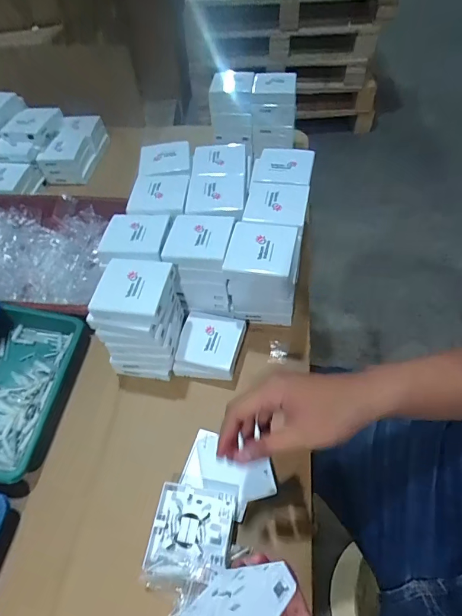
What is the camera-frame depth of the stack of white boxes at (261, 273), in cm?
54.2
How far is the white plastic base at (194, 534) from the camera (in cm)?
42.1
